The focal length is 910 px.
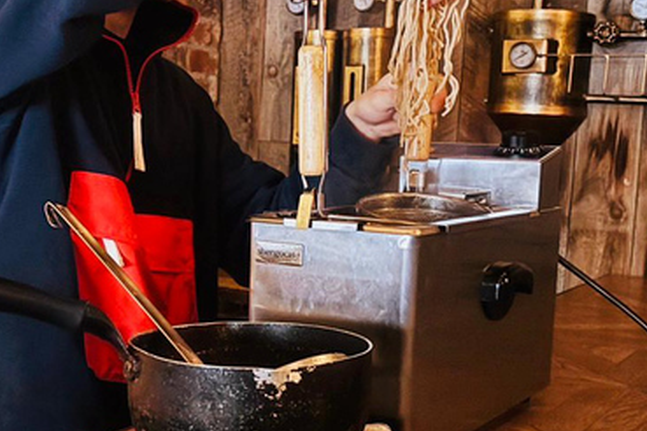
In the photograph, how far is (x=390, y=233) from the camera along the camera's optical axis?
87 centimetres

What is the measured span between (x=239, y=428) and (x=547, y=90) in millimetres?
2020

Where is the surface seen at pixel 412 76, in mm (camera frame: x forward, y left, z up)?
(1067, -102, 162)

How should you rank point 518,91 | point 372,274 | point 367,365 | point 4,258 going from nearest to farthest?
1. point 367,365
2. point 372,274
3. point 4,258
4. point 518,91

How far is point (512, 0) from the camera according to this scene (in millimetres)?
2823

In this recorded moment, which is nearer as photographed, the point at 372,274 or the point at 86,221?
the point at 372,274

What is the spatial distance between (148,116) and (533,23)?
1.42 metres

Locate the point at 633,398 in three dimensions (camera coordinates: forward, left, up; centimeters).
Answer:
(127, -41, -24)

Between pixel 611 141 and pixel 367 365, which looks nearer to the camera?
pixel 367 365

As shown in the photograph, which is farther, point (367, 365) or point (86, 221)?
point (86, 221)

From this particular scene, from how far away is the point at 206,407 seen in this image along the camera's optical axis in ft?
2.11

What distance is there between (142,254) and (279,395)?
707 mm

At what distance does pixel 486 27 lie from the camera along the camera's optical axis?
2834mm

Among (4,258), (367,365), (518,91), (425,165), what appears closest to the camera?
(367,365)

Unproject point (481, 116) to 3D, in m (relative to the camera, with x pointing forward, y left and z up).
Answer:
(2.85, -0.48, 0.30)

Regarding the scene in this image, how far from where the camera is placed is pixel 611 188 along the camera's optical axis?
9.00 feet

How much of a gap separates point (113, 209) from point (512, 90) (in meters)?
1.62

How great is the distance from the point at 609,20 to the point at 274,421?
2316 millimetres

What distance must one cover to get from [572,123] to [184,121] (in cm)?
139

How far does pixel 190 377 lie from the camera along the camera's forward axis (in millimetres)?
642

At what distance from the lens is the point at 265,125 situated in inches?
123

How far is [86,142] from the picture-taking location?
3.76 ft

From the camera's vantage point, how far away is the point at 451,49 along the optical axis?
108 cm
